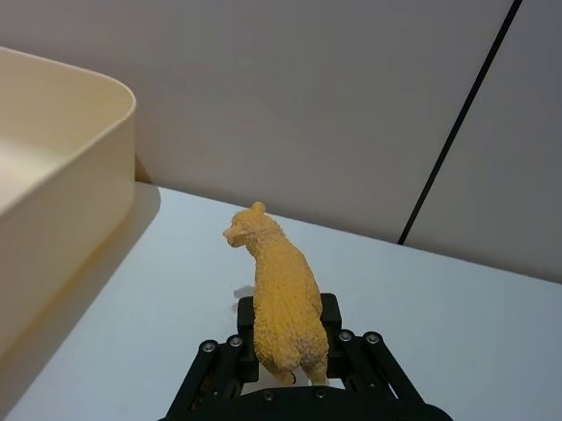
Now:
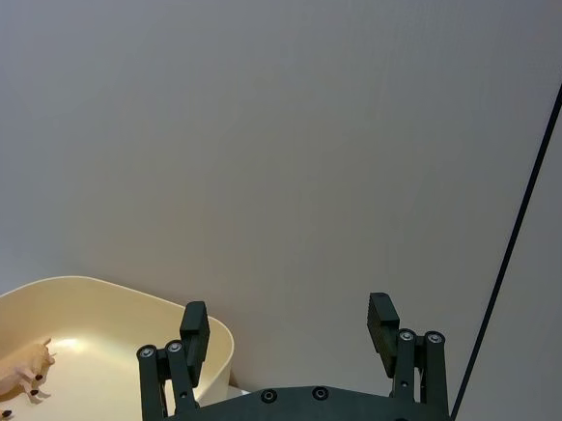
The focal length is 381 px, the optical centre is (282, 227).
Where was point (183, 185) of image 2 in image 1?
out of view
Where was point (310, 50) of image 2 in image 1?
out of view
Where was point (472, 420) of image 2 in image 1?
[452, 197]
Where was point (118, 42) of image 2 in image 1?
out of view
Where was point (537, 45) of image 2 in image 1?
out of view
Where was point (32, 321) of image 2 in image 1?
out of view
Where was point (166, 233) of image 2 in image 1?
out of view
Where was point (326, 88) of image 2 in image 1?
out of view
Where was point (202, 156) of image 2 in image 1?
out of view
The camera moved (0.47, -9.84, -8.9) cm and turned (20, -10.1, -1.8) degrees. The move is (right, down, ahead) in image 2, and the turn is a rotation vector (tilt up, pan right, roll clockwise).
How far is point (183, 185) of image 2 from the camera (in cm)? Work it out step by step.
In image 1: out of view, so can't triangulate
Depth by eye ≈ 37.1 cm
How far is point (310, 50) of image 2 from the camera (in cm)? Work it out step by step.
In image 1: out of view, so can't triangulate
Depth by eye ≈ 29.3 cm
